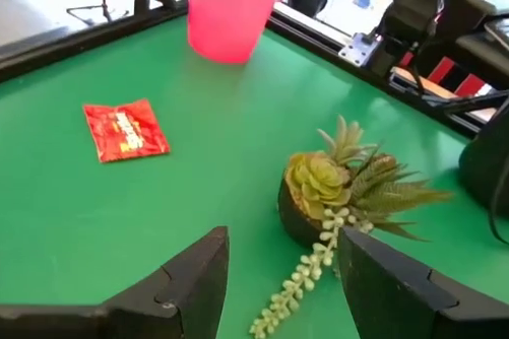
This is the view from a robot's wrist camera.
need width of the red packet at (129, 137)
Measure in mm. Digits only. Answer: 73
